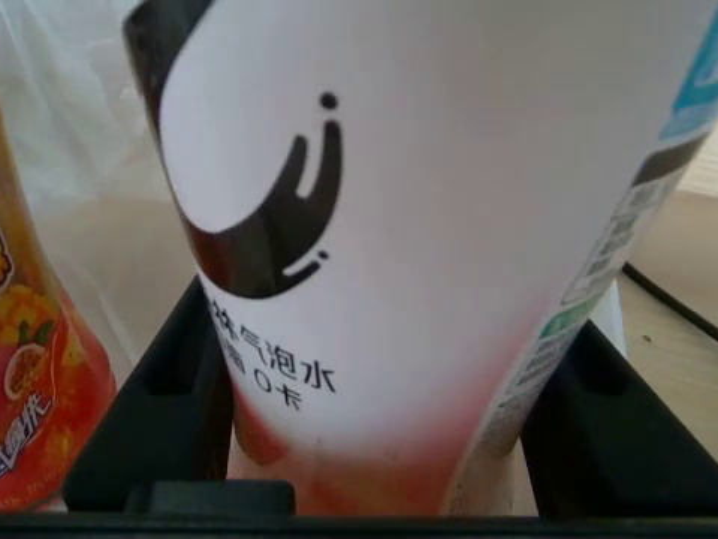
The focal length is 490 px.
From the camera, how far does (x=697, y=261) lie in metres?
0.284

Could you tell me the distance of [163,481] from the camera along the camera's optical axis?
0.067 m

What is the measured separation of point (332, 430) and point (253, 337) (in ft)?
0.058

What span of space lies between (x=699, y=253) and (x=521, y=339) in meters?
0.287

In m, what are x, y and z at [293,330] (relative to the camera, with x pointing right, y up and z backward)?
(-0.008, -0.008, -0.062)

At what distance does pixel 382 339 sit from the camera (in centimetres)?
6.0

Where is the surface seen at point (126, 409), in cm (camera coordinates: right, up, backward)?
(-3.8, -2.3, -7.7)

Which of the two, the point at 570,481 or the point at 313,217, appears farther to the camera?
the point at 570,481

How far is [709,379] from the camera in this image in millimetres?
216

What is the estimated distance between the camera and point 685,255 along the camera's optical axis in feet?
0.945

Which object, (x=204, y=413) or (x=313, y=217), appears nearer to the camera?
(x=313, y=217)

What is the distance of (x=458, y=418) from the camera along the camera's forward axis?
0.068 metres

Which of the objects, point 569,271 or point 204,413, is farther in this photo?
point 204,413

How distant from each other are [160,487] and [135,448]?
0.036 feet

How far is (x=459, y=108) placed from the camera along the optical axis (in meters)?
0.045

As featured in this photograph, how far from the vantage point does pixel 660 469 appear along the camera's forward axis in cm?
7.1

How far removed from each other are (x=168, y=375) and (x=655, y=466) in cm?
7.9

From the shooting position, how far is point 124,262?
0.202 meters

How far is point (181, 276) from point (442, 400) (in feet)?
0.573

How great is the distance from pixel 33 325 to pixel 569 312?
130 millimetres

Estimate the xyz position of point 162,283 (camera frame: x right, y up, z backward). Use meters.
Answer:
(-0.086, -0.006, -0.208)
